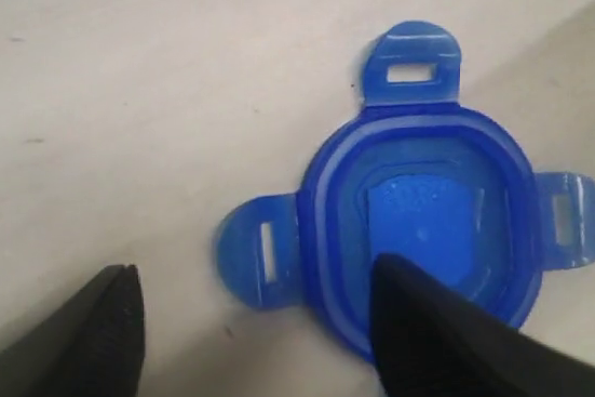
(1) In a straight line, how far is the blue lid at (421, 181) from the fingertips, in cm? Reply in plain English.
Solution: Straight-line range from the fingertips to the blue lid at (421, 181): 8.1cm.
